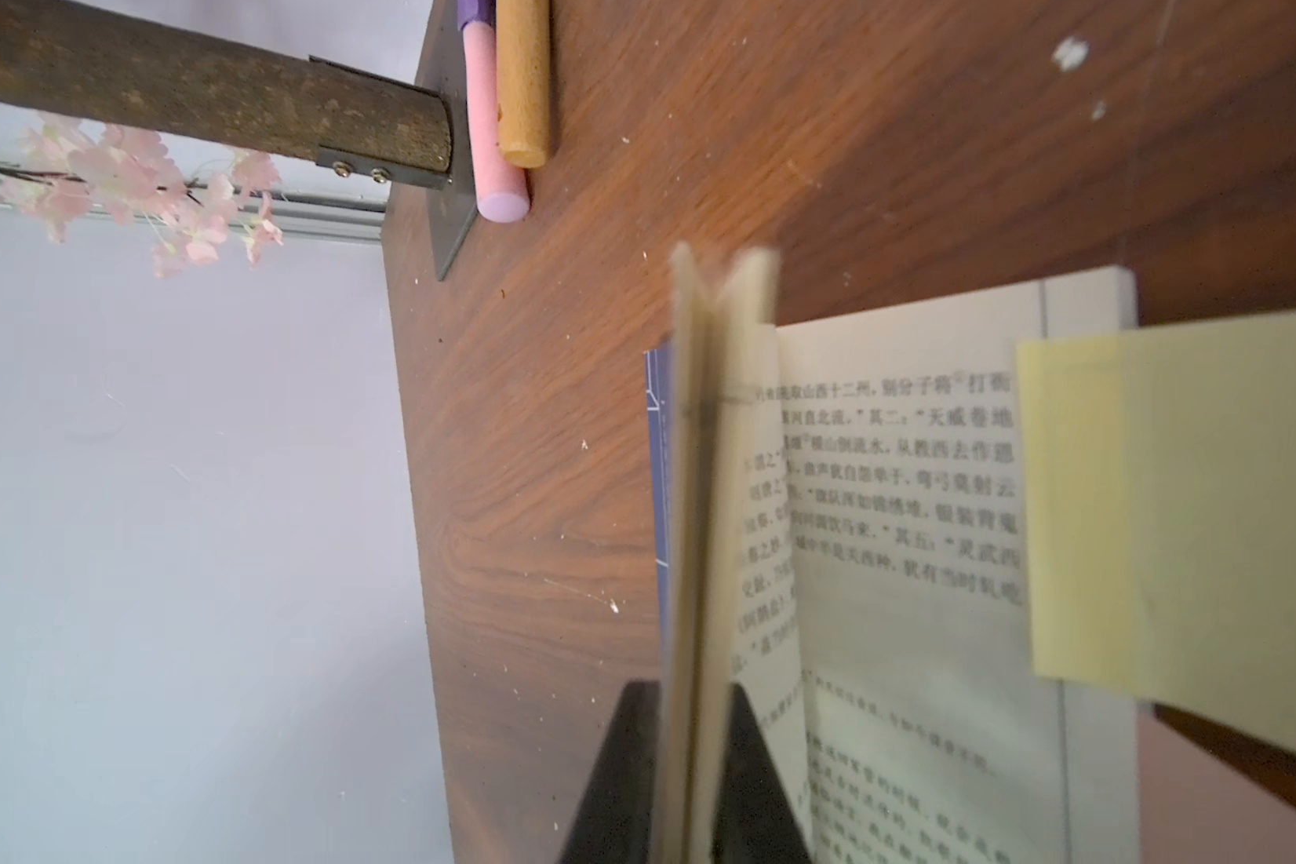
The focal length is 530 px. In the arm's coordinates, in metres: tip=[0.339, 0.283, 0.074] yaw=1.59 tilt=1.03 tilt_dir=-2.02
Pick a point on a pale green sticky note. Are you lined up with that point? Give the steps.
Pale green sticky note: at (1208, 524)
Going straight down, the gripper lands at: (853, 613)
Error right in the picture ≈ 0.058 m
Error up in the picture ≈ 0.034 m
Picture right, in the arm's axes = (cos(yaw), sin(yaw)) = (cos(1.59), sin(1.59)) = (-0.019, 1.000)
Picture up, in the arm's axes = (-sin(yaw), cos(yaw)) = (-1.000, -0.019)
Move = error right × picture right + error up × picture up = 0.058 × (-0.019, 1.000) + 0.034 × (-1.000, -0.019) = (-0.035, 0.057) m
Goal = tip + move = (0.339, 0.283) + (-0.035, 0.057) = (0.304, 0.340) m
Distance to move = √((-0.035)² + 0.057²) = 0.067 m
Lined up (within 0.02 m)? 0.067 ≥ 0.02, so no
